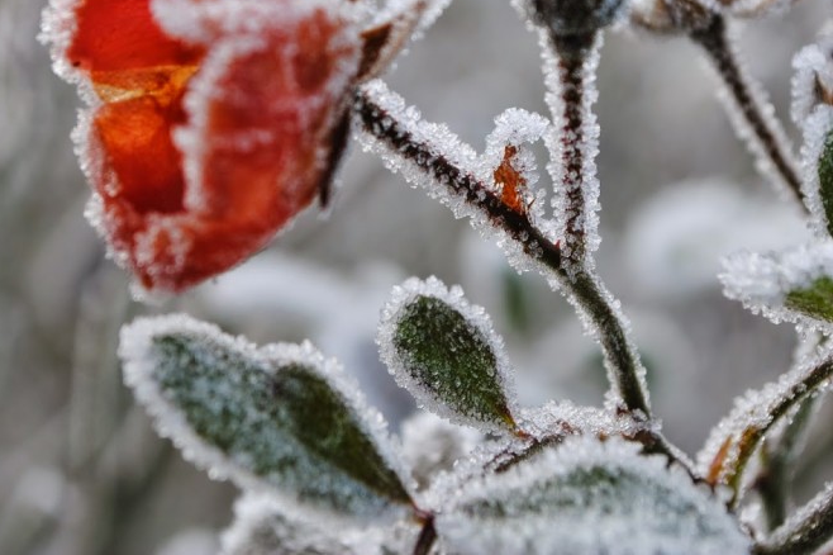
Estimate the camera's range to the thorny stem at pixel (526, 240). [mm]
152 mm
